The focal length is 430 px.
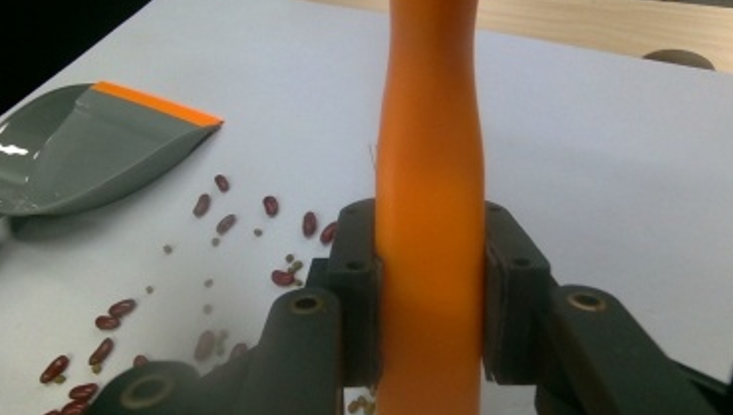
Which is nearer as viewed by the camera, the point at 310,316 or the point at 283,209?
the point at 310,316

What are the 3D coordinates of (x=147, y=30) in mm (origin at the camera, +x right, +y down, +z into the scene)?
(-240, -195, 480)

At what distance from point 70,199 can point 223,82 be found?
0.157 m

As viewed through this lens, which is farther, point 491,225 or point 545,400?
point 491,225

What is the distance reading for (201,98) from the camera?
0.383 m

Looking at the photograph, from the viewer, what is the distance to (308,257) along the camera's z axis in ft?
0.853

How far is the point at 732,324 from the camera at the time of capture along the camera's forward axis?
0.186 m

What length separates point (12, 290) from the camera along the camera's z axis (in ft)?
0.990

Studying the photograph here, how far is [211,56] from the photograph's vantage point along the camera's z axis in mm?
420

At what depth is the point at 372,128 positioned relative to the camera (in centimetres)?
31.1

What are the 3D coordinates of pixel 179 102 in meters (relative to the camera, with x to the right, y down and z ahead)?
(-0.165, -0.093, 0.386)

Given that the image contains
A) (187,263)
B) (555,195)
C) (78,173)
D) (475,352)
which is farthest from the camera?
(78,173)

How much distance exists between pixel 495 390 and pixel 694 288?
10.7 centimetres

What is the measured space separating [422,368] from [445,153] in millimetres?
42

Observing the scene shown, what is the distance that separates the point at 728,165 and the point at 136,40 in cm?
53.5

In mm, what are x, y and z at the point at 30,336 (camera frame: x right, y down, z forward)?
(-209, 81, 275)

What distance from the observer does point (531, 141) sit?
0.270m

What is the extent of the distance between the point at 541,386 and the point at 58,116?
469 millimetres

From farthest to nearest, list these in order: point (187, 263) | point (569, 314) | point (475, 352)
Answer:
1. point (187, 263)
2. point (475, 352)
3. point (569, 314)

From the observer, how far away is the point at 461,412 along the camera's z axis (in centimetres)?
8.6

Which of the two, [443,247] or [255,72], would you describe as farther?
[255,72]

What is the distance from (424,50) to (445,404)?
69mm

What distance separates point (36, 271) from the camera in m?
0.307
